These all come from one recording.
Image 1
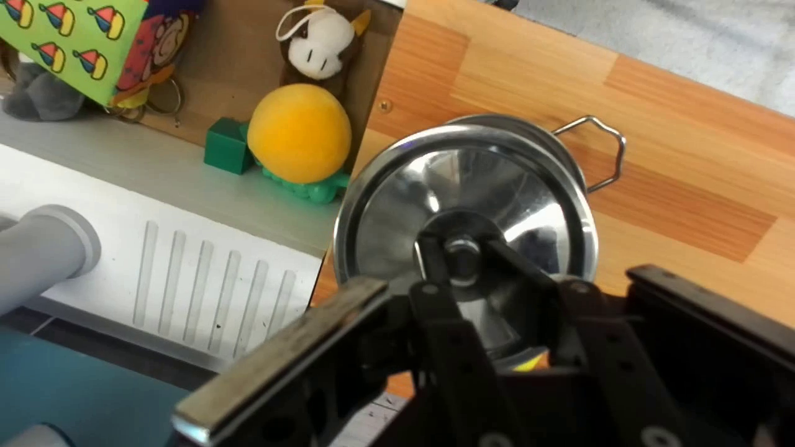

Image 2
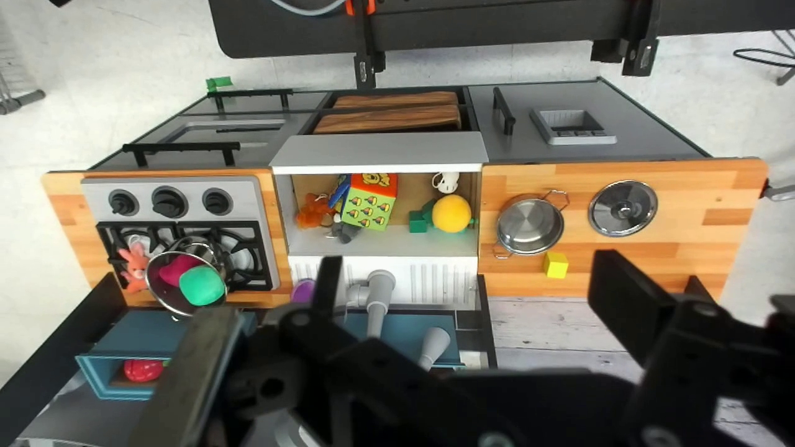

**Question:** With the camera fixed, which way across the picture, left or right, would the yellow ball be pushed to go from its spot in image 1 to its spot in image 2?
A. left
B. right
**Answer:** B.

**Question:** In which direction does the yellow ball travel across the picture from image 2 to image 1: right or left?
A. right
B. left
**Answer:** B.

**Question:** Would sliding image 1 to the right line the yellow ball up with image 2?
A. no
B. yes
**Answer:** B.

